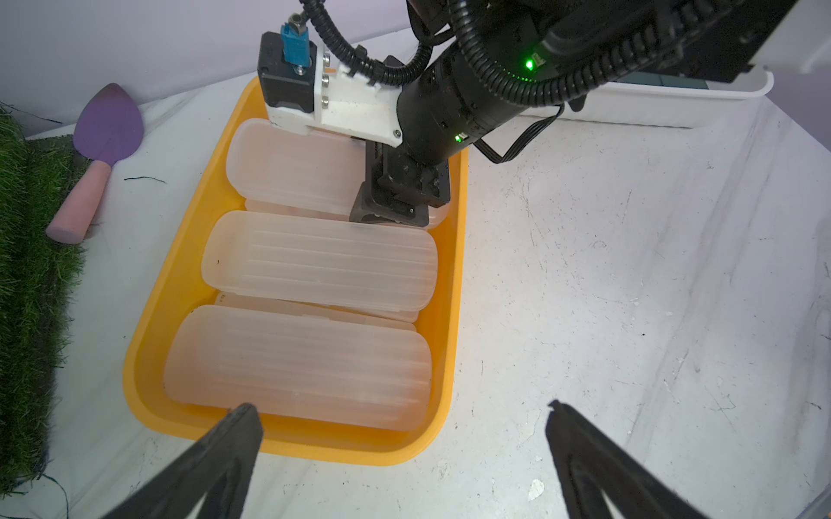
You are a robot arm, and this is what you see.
[request] lateral delta fingertips to the yellow tray at x=295, y=437
(A) left 8.2 cm
(B) right 8.2 cm
[reply] A
[request] Please estimate how far the yellow tray at x=295, y=437 lies ahead of the gripper tips along its pointing axis.
(A) 7.0 cm
(B) 4.6 cm
[reply] A
